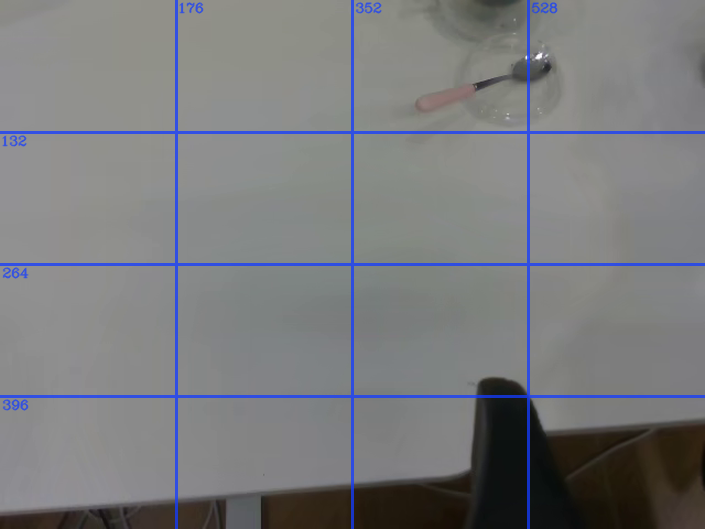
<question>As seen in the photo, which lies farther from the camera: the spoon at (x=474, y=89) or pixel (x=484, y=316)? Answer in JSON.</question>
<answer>{"answer": "spoon at (x=474, y=89)"}</answer>
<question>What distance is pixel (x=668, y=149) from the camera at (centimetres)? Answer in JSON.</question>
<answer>{"answer_cm": 54.7}</answer>
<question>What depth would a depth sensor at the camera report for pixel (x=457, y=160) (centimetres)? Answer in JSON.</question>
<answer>{"answer_cm": 54.8}</answer>
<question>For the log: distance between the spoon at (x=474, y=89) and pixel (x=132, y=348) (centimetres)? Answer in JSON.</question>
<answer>{"answer_cm": 34.3}</answer>
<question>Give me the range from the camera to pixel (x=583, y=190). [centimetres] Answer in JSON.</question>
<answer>{"answer_cm": 53.3}</answer>
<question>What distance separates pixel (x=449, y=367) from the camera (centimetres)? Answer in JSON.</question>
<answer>{"answer_cm": 47.0}</answer>
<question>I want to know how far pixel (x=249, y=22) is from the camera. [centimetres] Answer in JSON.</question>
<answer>{"answer_cm": 61.6}</answer>
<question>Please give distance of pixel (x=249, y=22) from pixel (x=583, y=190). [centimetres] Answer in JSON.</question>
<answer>{"answer_cm": 33.0}</answer>
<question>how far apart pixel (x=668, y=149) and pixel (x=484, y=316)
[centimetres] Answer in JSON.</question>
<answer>{"answer_cm": 21.4}</answer>
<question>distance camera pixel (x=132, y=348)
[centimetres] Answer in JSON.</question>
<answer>{"answer_cm": 47.9}</answer>
